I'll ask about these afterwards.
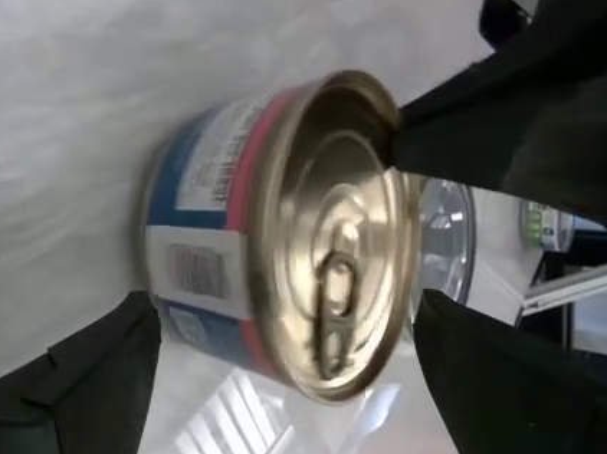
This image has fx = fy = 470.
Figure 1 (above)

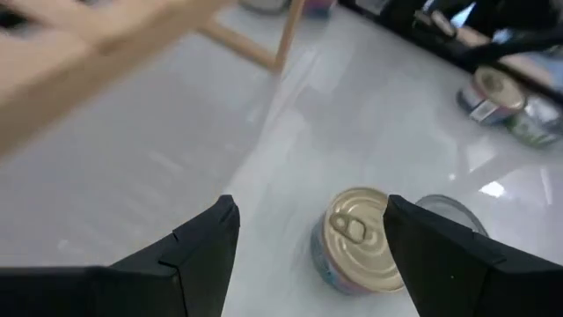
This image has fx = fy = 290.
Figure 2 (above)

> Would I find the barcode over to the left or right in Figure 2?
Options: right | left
right
